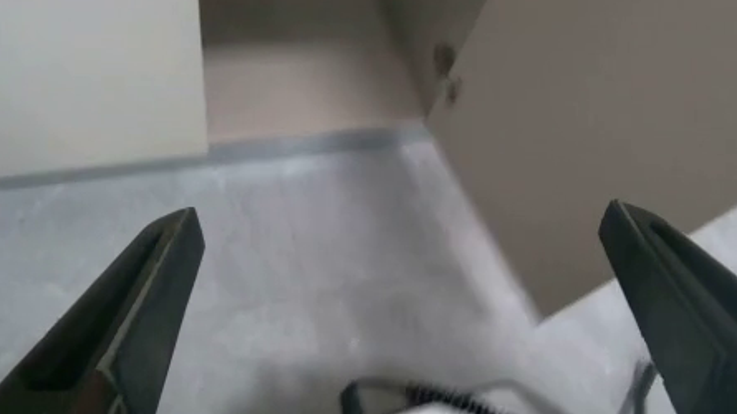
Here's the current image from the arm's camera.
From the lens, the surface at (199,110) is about 28.1 in away.
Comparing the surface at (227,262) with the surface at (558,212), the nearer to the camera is the surface at (558,212).
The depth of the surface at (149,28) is 22.8 in.
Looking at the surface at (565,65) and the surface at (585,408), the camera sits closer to the surface at (565,65).
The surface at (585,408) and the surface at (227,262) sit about 25.1 in from each other.
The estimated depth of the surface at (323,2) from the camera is 38.5 in.
